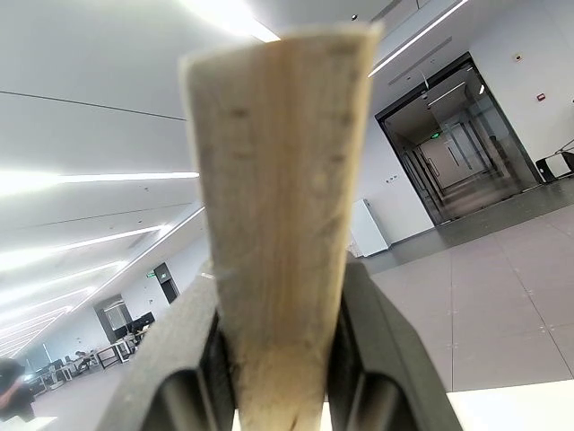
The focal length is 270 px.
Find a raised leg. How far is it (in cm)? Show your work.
Pixel: (277, 224)
Endpoints: (233, 374), (285, 36)
Span in pixels = √((285 - 233)² + (374 - 36)²) = 342 px
Actual span ≈ 6.7 cm
Distance = focal length × actual span / span in pixels = 270 × 6.7 / 342 = 5.3 cm
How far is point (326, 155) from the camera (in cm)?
4.8
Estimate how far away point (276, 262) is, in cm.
5.5
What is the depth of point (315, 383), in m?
0.066
